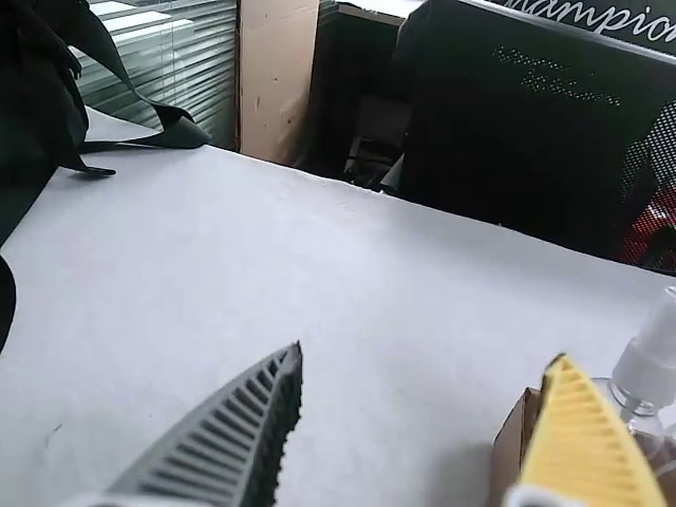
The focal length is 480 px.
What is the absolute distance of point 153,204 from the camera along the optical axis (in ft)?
1.38

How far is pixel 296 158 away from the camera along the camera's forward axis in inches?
58.09

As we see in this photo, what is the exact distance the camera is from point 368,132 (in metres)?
1.99

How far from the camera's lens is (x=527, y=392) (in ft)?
0.83

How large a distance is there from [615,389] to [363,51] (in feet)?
5.47

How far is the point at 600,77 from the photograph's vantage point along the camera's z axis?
0.42m

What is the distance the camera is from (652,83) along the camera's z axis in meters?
0.40

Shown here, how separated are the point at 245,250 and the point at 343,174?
1.55m

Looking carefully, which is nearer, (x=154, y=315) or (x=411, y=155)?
(x=154, y=315)

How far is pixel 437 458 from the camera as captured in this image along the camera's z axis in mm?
270

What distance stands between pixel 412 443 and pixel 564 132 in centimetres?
35.8

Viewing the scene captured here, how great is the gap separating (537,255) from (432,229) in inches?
3.95

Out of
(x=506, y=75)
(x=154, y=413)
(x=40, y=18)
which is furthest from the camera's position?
(x=506, y=75)

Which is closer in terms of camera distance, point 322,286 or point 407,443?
point 407,443

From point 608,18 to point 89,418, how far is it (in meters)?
0.83

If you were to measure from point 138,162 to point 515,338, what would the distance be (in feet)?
1.25

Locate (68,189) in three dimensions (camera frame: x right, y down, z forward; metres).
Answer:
(-0.237, -0.056, 0.417)

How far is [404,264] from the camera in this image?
40.8cm

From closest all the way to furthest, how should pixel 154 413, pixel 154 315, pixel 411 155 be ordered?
1. pixel 154 413
2. pixel 154 315
3. pixel 411 155

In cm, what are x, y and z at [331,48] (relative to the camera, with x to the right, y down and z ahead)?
(-2.6, -67.0, 155.1)

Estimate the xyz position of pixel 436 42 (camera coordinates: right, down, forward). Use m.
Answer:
(0.100, -0.216, 0.489)

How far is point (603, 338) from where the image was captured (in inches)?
14.65
